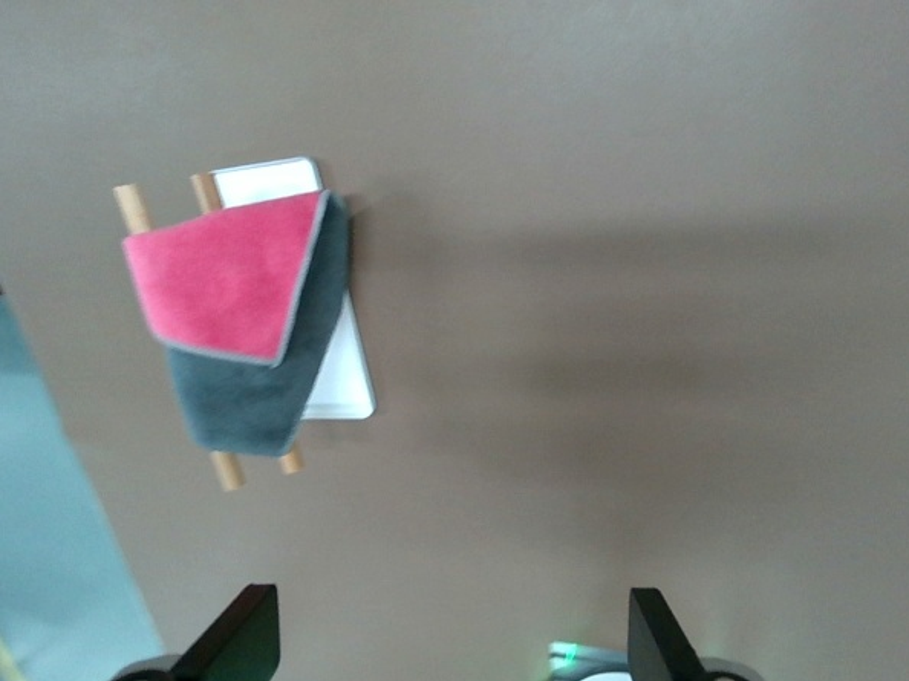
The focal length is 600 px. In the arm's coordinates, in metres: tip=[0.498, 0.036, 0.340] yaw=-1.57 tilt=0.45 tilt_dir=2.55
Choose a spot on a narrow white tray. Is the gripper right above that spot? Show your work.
Narrow white tray: at (342, 394)
Spot straight below the gripper: (593, 260)
Gap right in the image ≈ -0.235 m
Gap up in the image ≈ -0.141 m
Image right, in the arm's axes = (cos(yaw), sin(yaw)) = (cos(-1.57), sin(-1.57)) = (0.001, -1.000)
Image up, in the arm's axes = (-sin(yaw), cos(yaw)) = (1.000, 0.001)
Move = gap right × image right + gap up × image up = -0.235 × (0.001, -1.000) + (-0.141) × (1.000, 0.001) = (-0.141, 0.235) m
New position = tip + move = (0.498, 0.036) + (-0.141, 0.235) = (0.357, 0.271) m
Length of the move = √((-0.141)² + 0.235²) = 0.274 m
Lined up (within 0.02 m)? 0.274 ≥ 0.02, so no
